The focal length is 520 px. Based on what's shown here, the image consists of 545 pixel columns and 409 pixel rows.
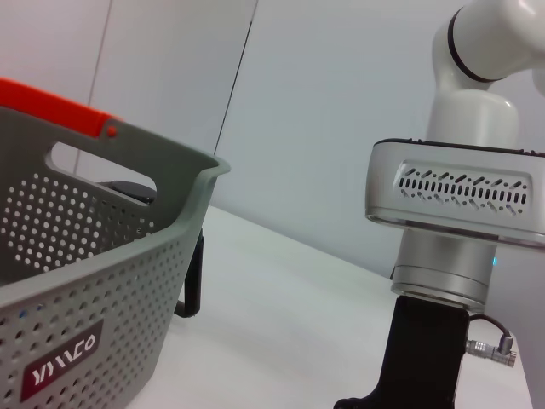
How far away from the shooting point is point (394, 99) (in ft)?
2.802

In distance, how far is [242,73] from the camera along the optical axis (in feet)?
3.039

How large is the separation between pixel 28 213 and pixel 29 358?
0.267 m

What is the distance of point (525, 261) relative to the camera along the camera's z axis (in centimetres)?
82.5

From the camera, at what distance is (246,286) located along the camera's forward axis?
66.0 centimetres

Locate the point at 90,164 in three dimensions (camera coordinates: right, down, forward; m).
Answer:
(-0.223, -0.056, 0.661)

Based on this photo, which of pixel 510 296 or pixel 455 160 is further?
pixel 510 296

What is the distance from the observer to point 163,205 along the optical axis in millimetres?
434

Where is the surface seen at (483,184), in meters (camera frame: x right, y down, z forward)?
(0.129, -0.014, 0.312)

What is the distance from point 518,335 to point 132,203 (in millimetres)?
688

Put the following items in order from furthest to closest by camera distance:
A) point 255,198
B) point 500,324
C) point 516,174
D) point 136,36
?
1. point 255,198
2. point 500,324
3. point 136,36
4. point 516,174

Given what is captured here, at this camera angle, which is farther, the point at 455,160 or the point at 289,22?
the point at 289,22

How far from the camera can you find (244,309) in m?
0.599

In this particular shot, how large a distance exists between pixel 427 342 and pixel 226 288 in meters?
0.342

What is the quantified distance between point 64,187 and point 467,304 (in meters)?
0.344

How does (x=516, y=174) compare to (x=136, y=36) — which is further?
(x=136, y=36)

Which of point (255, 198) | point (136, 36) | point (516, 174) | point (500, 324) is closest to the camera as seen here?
point (516, 174)

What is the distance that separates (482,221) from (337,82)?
24.05 inches

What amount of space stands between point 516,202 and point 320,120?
0.614 m

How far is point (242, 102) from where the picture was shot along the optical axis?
93.4 centimetres

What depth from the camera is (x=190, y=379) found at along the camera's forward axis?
1.466 ft

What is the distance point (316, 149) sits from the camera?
2.973 ft

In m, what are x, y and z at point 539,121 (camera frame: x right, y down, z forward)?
(0.412, -0.131, 0.792)
